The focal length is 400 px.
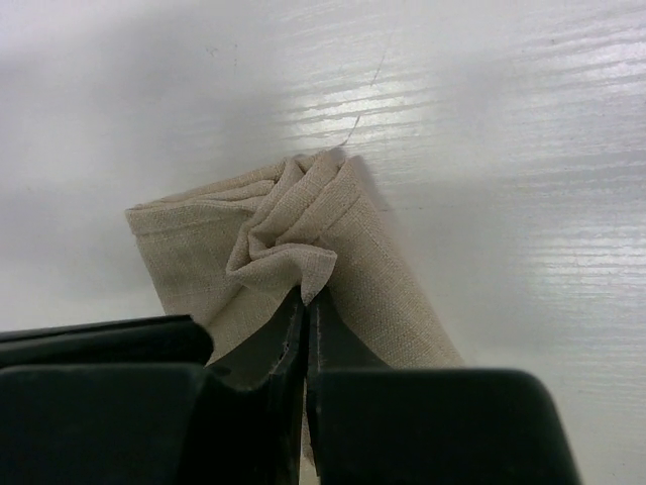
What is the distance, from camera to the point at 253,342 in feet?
0.305

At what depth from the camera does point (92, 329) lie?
4.22 inches

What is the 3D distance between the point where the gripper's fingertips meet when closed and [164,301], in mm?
72

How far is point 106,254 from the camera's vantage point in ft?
0.627

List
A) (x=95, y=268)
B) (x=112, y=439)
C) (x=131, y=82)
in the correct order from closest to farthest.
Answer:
(x=112, y=439)
(x=131, y=82)
(x=95, y=268)

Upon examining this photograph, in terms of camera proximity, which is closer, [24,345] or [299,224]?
[24,345]

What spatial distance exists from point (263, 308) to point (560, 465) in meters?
0.141

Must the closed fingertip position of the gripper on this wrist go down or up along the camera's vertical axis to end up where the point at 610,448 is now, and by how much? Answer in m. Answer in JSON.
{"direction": "down", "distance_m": 0.055}

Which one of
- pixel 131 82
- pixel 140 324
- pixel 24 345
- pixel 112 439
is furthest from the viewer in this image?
pixel 131 82

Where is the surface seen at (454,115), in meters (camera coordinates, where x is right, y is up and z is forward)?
(0.042, 0.042, 0.128)

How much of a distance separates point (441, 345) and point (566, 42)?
105 mm

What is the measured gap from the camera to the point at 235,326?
171 millimetres

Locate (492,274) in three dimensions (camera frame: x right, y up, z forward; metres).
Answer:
(0.059, -0.010, 0.140)

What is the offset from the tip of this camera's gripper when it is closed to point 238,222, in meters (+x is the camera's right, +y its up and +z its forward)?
(-0.028, 0.028, 0.005)

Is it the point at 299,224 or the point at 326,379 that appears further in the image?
the point at 299,224

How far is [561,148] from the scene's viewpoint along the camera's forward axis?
12.2 cm

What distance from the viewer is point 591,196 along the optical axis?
0.405ft

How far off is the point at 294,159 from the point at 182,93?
5.2cm

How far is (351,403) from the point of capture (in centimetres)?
3.2

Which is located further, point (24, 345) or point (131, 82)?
point (131, 82)

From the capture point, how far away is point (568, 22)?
113 mm

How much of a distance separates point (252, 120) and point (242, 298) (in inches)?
2.80

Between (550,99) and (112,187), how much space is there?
175 millimetres

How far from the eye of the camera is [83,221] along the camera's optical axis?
189 mm

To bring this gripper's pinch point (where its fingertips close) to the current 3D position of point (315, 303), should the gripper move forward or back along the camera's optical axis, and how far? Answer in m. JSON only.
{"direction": "back", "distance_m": 0.025}

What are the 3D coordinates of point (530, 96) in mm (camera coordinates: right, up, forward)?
(63, 45, 121)

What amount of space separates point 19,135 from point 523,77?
0.215 metres
